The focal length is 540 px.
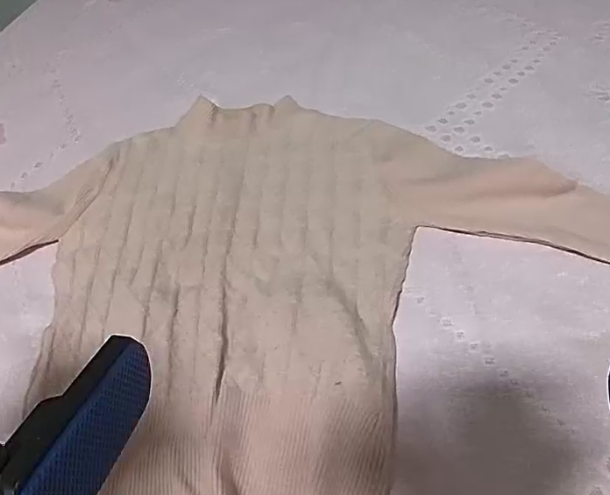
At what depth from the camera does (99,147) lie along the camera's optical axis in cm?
69.3

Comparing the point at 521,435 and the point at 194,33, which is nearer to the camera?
the point at 521,435

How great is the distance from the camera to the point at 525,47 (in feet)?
2.44

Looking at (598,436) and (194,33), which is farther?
(194,33)

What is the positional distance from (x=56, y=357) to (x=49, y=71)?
66.2cm

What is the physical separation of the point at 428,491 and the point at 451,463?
2.7cm

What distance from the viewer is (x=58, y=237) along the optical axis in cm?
57.5

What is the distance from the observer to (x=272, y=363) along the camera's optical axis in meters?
0.43

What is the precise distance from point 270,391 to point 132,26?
852 mm

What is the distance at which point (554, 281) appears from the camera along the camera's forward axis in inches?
17.74

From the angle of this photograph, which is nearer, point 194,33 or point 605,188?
point 605,188

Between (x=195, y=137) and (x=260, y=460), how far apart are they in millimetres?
412

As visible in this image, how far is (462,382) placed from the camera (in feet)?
1.31

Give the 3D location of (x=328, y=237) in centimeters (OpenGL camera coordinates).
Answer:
(2.2, 0.9, -51.7)

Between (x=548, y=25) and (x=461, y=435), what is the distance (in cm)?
73.1

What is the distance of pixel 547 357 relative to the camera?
1.312 feet

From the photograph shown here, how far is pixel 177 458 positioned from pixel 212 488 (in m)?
0.04

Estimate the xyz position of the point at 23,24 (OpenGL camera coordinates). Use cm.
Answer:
(-72.2, 52.2, -113.7)

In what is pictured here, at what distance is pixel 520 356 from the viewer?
15.97 inches

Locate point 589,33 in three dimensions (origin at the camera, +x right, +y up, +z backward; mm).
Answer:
(470, 353, -763)

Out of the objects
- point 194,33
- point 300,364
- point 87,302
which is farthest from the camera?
point 194,33

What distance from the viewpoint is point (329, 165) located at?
0.59 meters

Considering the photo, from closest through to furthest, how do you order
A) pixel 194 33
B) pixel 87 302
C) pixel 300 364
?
1. pixel 300 364
2. pixel 87 302
3. pixel 194 33
